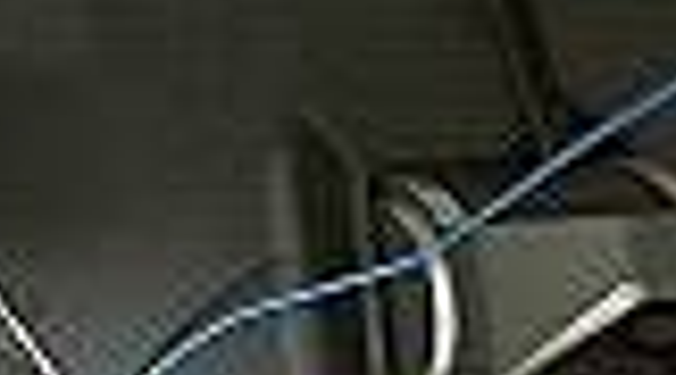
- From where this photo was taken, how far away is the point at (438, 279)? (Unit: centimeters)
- Roughly 39.9 centimeters.
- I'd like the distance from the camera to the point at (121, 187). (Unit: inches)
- Estimated at 16.8 inches.
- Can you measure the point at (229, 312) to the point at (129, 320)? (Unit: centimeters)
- Roughly 5.6 centimeters.
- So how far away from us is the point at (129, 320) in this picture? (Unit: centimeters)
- I'd say 41.5 centimeters.
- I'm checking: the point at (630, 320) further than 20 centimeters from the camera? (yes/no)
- yes
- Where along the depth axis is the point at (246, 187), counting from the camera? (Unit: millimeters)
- I'd estimate 451 millimeters.
